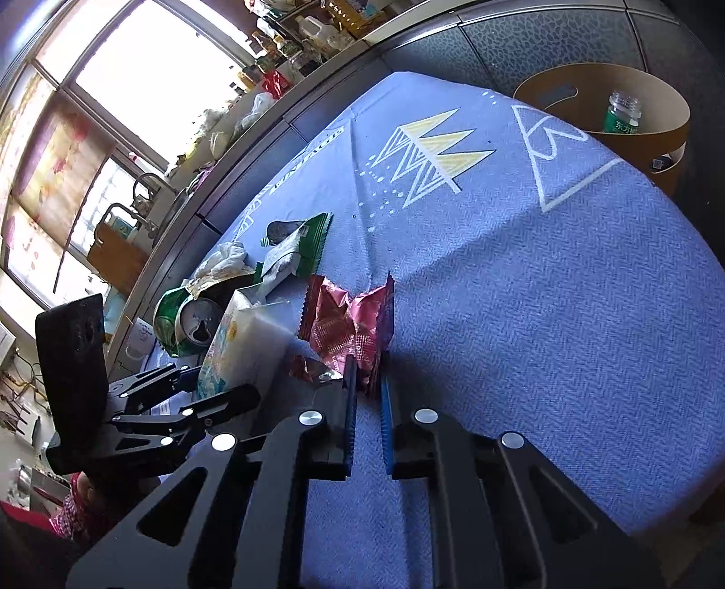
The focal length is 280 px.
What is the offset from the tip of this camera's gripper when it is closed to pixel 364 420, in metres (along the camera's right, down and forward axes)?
(-0.001, 0.022, -0.006)

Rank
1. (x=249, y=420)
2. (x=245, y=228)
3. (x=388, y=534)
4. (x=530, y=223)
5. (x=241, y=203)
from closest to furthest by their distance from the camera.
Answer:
(x=388, y=534)
(x=530, y=223)
(x=249, y=420)
(x=245, y=228)
(x=241, y=203)

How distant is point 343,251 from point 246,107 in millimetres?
1219

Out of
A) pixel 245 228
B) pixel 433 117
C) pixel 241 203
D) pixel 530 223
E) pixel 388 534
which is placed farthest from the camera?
pixel 241 203

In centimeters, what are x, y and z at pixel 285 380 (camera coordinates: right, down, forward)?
(-5.2, 5.4, 17.2)

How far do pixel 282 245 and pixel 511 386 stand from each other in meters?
0.202

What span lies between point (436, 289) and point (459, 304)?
16 mm

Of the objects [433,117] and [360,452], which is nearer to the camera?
[360,452]

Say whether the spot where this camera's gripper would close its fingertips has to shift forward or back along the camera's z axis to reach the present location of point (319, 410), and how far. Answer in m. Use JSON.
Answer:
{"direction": "back", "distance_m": 0.042}

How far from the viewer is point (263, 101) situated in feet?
2.915

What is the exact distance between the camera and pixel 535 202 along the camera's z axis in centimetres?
11.1

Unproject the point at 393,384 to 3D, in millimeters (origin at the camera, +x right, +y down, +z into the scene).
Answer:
(10, 31, 95)

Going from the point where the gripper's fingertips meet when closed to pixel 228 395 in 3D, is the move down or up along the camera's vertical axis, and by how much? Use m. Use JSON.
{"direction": "down", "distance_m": 0.024}

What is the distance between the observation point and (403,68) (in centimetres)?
62.3

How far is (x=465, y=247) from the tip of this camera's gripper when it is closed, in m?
0.078

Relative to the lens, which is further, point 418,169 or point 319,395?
point 418,169

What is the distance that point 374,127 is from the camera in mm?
291

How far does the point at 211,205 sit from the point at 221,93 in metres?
0.777

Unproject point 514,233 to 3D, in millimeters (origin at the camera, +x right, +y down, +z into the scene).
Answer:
(69, -30, 114)

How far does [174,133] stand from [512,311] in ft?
5.195

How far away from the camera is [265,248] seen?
30.6 cm

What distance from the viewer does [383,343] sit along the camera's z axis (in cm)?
12.0

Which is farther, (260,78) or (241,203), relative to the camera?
(260,78)

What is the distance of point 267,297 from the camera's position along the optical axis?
0.239 m

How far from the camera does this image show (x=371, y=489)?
0.103 meters

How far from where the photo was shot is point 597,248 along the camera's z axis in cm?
8.3
